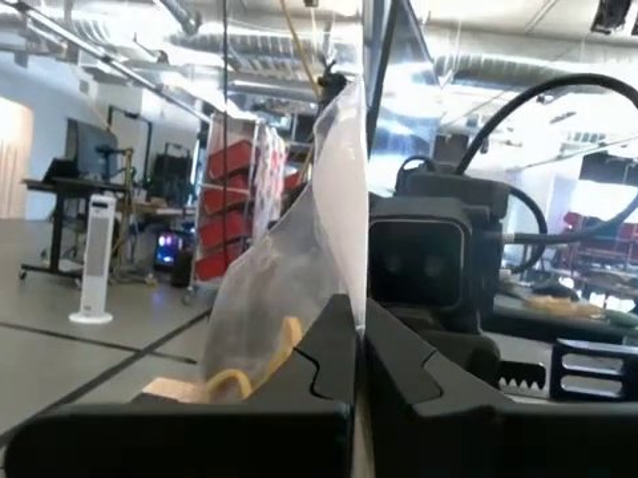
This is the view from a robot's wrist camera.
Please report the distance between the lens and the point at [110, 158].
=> 4.06 m
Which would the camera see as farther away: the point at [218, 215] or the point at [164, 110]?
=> the point at [164, 110]
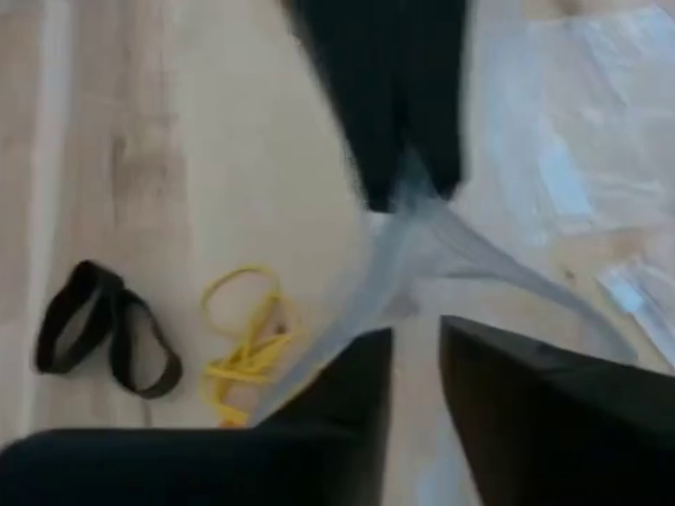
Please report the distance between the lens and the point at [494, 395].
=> 0.07 m
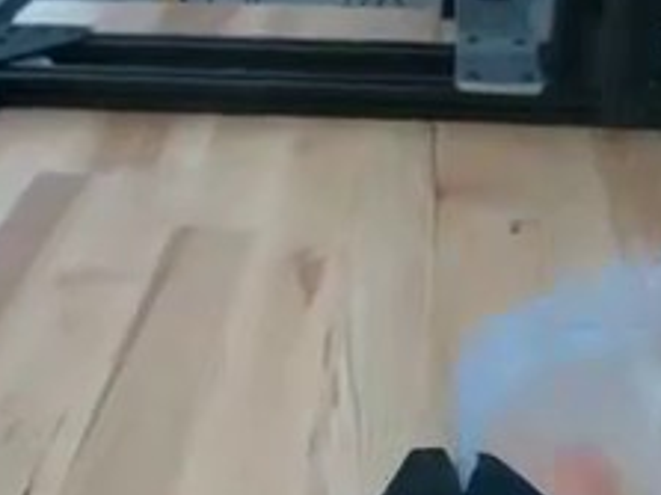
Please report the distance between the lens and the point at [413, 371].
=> 0.39 m
